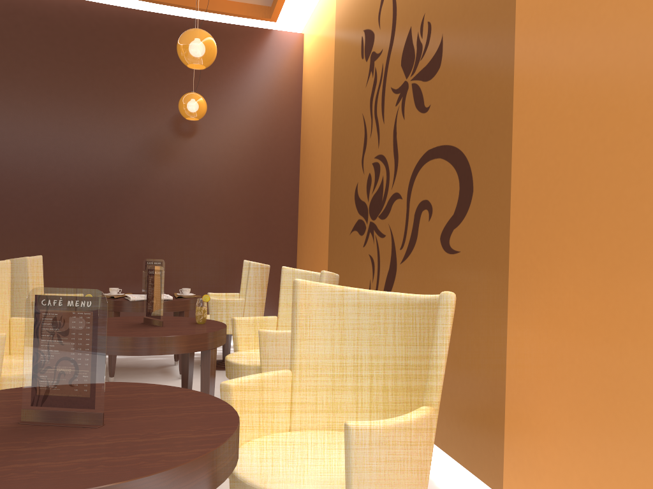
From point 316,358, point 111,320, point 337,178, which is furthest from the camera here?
point 337,178

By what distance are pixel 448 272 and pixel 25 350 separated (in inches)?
82.4

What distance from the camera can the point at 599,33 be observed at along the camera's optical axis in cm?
194

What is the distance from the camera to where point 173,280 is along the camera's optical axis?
256 inches

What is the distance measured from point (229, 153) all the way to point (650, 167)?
548 cm

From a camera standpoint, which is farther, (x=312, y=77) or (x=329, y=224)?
(x=312, y=77)

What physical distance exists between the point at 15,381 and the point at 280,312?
161cm

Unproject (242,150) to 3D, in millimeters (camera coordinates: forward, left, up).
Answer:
(6733, 998, 1120)

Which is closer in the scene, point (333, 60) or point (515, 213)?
point (515, 213)

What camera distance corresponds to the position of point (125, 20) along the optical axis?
634cm

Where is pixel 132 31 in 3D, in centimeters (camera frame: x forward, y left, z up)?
(636, 218, 240)

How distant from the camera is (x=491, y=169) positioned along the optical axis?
258 centimetres

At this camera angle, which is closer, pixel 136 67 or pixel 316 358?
pixel 316 358

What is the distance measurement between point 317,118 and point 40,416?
197 inches

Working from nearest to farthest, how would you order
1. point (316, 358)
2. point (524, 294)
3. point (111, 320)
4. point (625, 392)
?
1. point (625, 392)
2. point (316, 358)
3. point (524, 294)
4. point (111, 320)

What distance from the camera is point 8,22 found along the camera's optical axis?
586 centimetres

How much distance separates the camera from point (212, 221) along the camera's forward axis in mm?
6632

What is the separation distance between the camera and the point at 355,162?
4.66 metres

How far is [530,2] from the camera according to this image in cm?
233

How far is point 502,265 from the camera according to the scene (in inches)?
97.2

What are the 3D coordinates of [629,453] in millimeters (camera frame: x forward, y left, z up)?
(1747, -935, -645)

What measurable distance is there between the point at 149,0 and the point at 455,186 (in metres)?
4.90

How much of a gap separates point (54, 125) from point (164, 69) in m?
1.35
